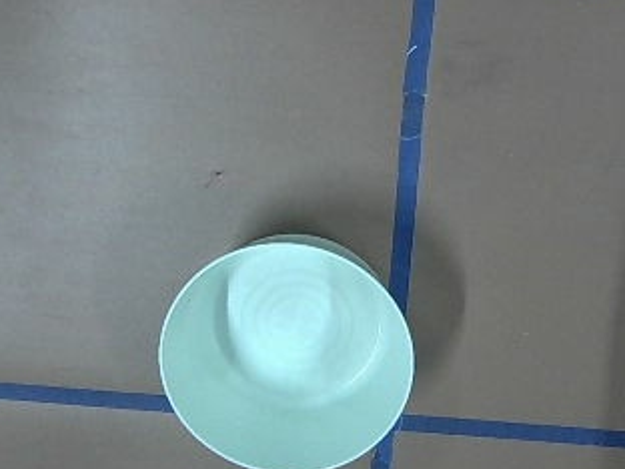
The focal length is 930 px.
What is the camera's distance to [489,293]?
0.468 metres

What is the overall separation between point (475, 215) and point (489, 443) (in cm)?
12.9

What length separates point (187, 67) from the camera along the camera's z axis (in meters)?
0.444

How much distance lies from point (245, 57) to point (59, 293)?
15.9 cm

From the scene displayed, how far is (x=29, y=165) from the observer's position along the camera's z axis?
47.0cm

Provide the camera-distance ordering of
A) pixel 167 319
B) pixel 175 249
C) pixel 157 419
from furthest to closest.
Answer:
1. pixel 157 419
2. pixel 175 249
3. pixel 167 319

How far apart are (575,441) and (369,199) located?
0.173m

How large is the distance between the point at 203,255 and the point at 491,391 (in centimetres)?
16.6

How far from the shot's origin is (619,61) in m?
0.420

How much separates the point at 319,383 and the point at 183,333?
0.078m

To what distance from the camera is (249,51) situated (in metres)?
0.438

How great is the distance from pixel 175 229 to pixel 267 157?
2.40 inches

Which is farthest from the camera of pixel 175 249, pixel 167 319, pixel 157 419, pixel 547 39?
pixel 157 419

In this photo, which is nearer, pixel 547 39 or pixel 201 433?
pixel 547 39

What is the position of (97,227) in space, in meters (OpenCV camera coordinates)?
(-0.108, -0.004, 0.478)

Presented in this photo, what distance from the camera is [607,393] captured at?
1.575 feet

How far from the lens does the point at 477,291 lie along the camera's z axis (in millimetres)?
468

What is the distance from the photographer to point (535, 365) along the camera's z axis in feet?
1.571

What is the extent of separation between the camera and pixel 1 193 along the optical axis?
477 mm

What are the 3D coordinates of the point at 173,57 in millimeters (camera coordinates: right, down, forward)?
(-66, -85, 443)

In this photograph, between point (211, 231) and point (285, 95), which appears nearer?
point (285, 95)

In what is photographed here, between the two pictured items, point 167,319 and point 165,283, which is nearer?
point 167,319

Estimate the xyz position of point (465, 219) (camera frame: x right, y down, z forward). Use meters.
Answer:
(0.076, -0.007, 0.455)
